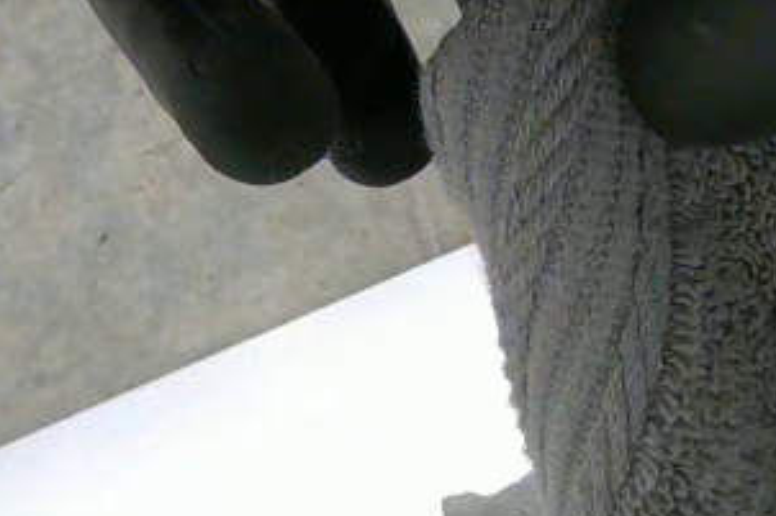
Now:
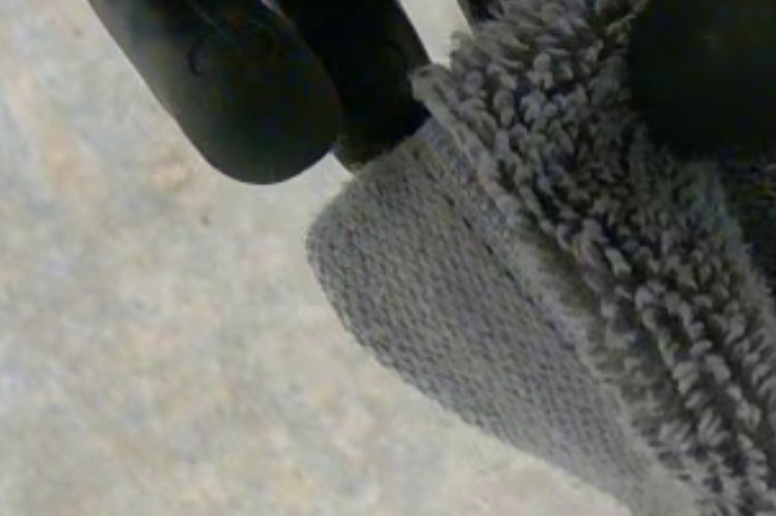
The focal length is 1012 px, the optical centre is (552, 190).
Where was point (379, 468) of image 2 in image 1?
[36, 128]
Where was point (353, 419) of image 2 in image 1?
[12, 72]
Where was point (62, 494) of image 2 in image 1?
out of view
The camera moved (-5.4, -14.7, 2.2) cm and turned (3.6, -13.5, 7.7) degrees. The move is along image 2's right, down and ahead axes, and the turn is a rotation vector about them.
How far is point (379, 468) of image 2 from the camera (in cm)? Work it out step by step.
In image 1: (36, 128)
Lens distortion: small
Corrected for the turn = (36, 128) rotated by (-3.6, 13.5, -7.7) degrees = (309, 243)
Shift in y = 243 − 468 = -225 px
Pixels from centre = 243 − 190 = 53 px
Depth = (focal length × move down − pixels from centre × move ahead) ÷ shift = (1012 × (-14.7) − 53 × 2.2) ÷ (-225) = (-14876.4 − 116.6) ÷ (-225) = -14993 ÷ (-225) = 66.6 cm
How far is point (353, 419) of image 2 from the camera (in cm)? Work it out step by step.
In image 1: (12, 72)
Lens distortion: small
Corrected for the turn = (12, 72) rotated by (-3.6, 13.5, -7.7) degrees = (284, 195)
Shift in y = 195 − 419 = -224 px
Pixels from centre = 195 − 190 = 5 px
Depth = (focal length × move down − pixels from centre × move ahead) ÷ shift = (1012 × (-14.7) − 5 × 2.2) ÷ (-224) = (-14876.4 − 11) ÷ (-224) = -14887.4 ÷ (-224) = 66.5 cm
